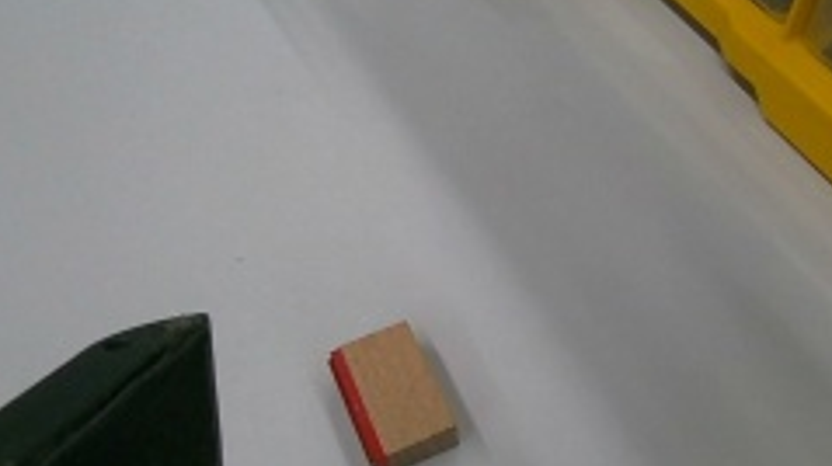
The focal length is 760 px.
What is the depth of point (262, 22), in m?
0.301
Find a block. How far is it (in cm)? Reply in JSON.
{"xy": [395, 398], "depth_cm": 20.2}
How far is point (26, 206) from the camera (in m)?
0.252
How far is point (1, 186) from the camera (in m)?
0.256
